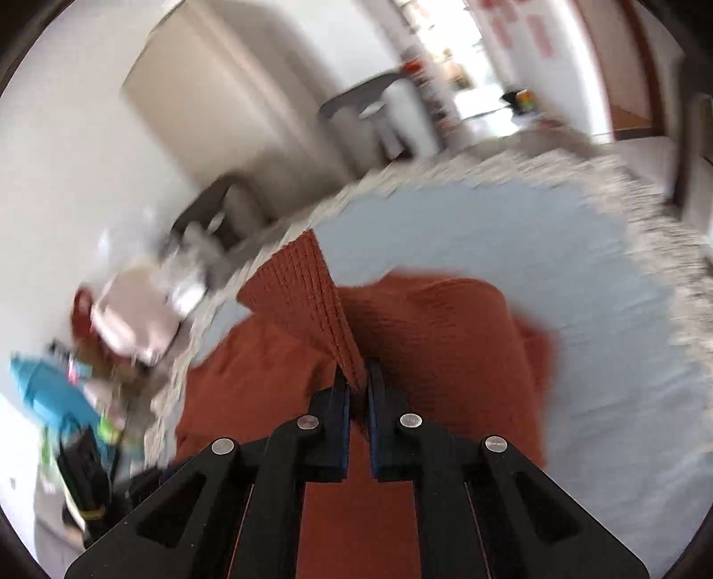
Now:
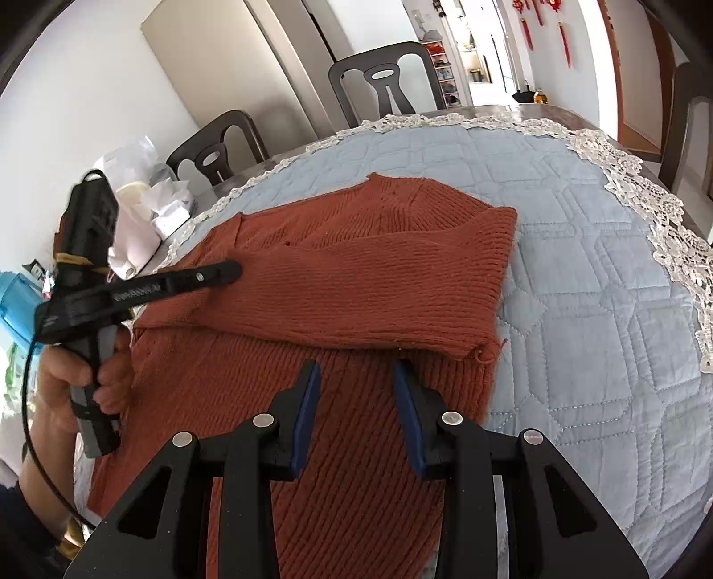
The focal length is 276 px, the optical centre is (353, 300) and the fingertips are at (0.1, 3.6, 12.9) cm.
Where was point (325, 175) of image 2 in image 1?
[338, 255]
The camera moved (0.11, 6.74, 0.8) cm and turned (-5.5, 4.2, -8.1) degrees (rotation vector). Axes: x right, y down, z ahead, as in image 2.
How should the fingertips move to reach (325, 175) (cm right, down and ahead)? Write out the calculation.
In image 1: (338, 255)
Lens distortion: too large to triangulate
Depth ≈ 30.4 cm
Right of the camera ≈ -3.3 cm
Down from the camera ≈ -14.9 cm
From the fingertips = (right, down, depth) - fingertips = (-3.3, -14.9, 30.4) - (0.1, 3.6, 12.9) = (-3.4, -18.5, 17.5) cm
Would closing now pinch that exact spot? no
